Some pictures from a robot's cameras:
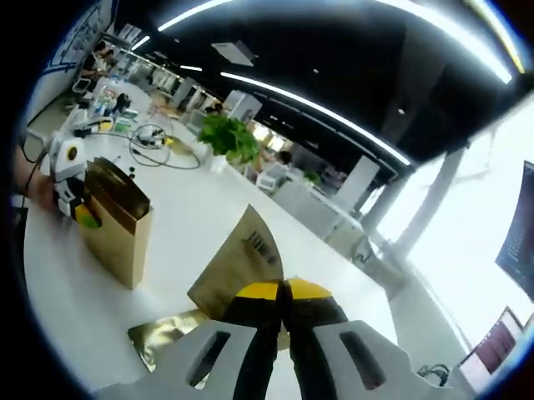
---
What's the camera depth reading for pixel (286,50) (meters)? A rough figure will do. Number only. 2.4
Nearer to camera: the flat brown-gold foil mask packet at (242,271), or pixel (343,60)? flat brown-gold foil mask packet at (242,271)
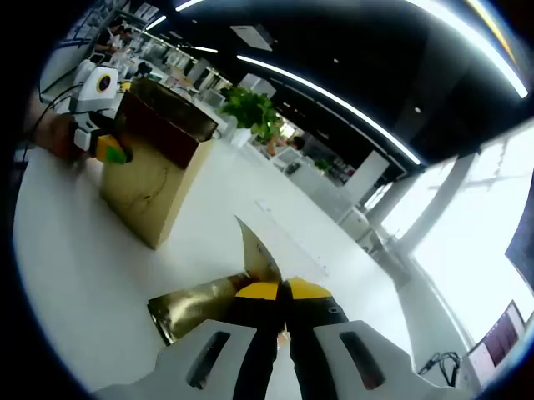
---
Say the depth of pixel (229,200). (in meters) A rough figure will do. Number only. 0.4
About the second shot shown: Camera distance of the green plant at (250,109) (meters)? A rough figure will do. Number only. 0.8
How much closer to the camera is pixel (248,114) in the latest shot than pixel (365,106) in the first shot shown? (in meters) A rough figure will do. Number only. 2.1
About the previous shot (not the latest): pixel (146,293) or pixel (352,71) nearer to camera pixel (146,293)
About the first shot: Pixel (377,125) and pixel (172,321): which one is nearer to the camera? pixel (172,321)
